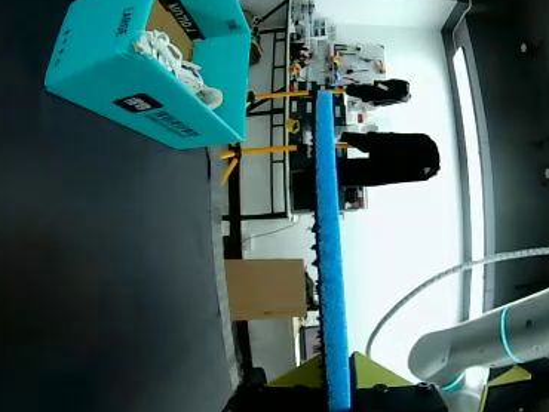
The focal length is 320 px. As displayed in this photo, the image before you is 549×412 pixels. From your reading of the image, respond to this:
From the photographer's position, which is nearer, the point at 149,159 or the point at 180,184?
the point at 149,159

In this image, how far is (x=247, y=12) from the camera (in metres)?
2.967

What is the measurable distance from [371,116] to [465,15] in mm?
1784

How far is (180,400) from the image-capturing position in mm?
544

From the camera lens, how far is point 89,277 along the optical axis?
37.6 cm

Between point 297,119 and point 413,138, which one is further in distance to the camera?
point 297,119

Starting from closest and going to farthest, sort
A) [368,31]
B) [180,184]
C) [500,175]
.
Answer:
1. [180,184]
2. [500,175]
3. [368,31]

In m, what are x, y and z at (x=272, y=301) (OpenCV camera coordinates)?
(-0.032, 0.725, 2.325)

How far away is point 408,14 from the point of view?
292.5 centimetres

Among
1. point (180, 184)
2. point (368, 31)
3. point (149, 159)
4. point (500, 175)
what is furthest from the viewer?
point (368, 31)

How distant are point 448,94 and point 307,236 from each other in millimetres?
2309

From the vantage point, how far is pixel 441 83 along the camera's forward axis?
3080mm

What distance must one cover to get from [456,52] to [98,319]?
3684 millimetres

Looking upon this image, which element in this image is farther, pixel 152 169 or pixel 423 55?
pixel 423 55

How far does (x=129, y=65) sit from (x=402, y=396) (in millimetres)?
358

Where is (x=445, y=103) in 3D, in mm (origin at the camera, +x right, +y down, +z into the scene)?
(1876, -1231, 3048)

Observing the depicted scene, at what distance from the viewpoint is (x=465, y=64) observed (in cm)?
258.4

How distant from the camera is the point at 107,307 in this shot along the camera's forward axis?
40.4cm

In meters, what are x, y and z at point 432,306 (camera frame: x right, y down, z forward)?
(1.641, 1.057, 2.879)

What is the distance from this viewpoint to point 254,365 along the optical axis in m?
3.096

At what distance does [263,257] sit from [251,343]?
0.938 m

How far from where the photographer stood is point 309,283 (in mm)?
2821

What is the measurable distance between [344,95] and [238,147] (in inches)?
45.30
